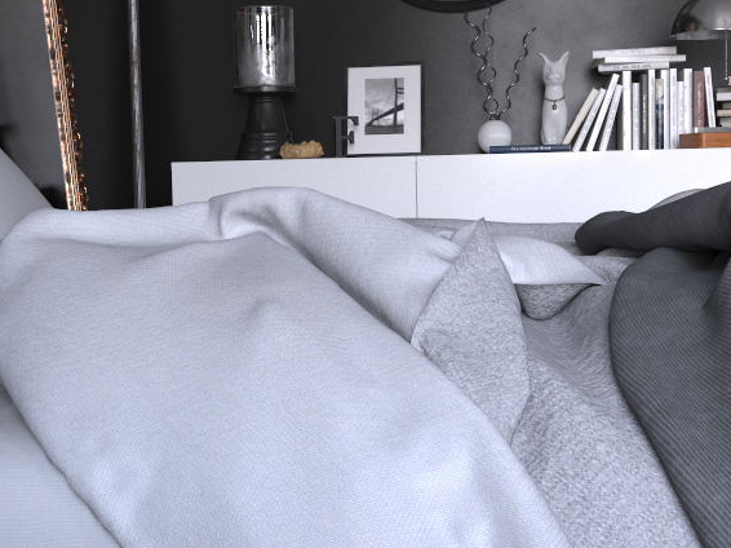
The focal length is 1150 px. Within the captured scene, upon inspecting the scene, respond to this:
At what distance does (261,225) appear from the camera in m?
1.47

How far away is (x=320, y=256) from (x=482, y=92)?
11.7 feet

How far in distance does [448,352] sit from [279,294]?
0.67ft

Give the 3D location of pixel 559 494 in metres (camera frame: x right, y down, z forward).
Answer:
(0.17, 0.19, 0.99)

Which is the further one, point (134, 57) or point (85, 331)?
point (134, 57)

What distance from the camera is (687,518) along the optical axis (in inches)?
37.2

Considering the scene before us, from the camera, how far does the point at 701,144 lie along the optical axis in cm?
407

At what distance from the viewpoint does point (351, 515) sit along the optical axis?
0.97 metres

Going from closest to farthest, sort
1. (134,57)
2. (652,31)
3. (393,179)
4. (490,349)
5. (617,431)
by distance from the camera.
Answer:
(617,431) → (490,349) → (134,57) → (393,179) → (652,31)

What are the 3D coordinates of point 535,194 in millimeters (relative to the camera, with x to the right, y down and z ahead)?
(610, -287, 4153)

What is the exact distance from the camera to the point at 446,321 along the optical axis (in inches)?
45.5

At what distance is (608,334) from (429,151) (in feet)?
12.1

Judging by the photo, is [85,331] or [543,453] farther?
[85,331]

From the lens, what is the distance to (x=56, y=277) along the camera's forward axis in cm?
127

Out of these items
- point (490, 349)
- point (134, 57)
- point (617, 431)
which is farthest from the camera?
point (134, 57)

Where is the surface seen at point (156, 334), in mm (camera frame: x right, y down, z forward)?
(-214, 62, 1167)

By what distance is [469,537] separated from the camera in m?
0.95

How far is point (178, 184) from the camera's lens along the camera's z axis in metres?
4.30

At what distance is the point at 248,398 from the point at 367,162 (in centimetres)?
319

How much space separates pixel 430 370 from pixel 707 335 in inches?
10.4

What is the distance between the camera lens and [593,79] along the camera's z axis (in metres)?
4.73

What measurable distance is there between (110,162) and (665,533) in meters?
4.34

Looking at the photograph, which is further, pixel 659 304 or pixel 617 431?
pixel 659 304
